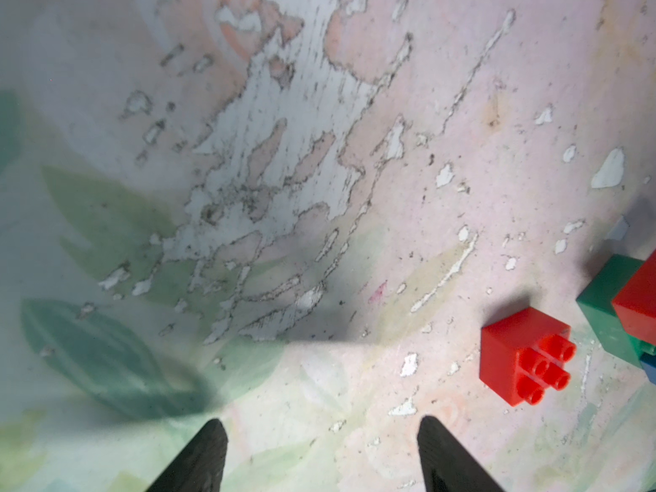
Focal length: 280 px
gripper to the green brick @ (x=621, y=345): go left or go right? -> right
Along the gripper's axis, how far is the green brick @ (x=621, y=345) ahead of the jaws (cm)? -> 5.6
